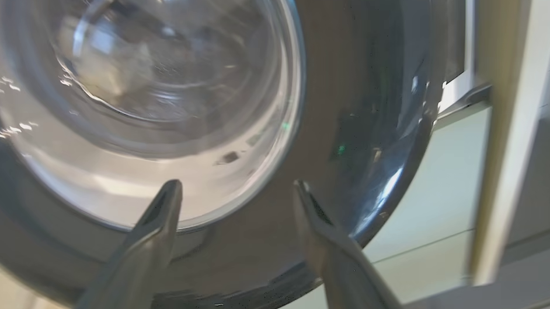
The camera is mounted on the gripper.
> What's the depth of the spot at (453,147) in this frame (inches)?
19.8 in.
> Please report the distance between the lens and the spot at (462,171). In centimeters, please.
55.6 cm.
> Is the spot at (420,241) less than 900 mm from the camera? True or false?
True.
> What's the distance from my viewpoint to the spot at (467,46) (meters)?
0.407 m.
